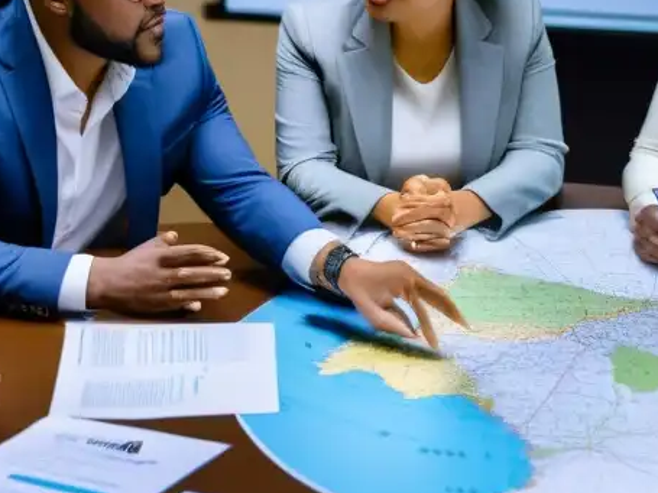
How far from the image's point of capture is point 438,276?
2.33m

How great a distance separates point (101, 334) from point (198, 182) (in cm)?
58

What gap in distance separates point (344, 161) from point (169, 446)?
1196mm

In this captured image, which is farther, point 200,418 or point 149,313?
point 149,313

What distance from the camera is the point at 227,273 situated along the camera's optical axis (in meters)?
2.16

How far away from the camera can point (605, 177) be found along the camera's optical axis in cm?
384

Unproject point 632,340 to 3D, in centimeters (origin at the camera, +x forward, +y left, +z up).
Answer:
(201, -44, -14)

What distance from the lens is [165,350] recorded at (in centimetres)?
200

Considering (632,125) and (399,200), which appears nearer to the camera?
(399,200)

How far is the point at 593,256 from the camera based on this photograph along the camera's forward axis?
2.44 meters

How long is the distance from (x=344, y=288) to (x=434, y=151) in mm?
701

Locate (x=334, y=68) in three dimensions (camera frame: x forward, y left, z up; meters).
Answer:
(2.76, -0.01, 0.35)

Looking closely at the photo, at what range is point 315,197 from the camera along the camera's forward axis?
260 cm

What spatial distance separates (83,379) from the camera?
74.8 inches

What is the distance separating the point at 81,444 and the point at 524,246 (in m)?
1.06

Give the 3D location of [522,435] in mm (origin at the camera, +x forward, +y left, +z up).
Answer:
(1715, -237, -230)

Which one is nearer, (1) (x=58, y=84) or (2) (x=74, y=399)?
(2) (x=74, y=399)

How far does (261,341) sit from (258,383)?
0.17 metres

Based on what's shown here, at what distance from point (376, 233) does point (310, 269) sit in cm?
32

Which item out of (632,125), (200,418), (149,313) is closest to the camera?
(200,418)

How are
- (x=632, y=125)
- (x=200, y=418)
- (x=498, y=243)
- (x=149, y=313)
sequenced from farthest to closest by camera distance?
(x=632, y=125) → (x=498, y=243) → (x=149, y=313) → (x=200, y=418)

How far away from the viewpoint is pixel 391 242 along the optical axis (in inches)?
98.2

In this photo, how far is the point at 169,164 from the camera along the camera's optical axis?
2609 mm
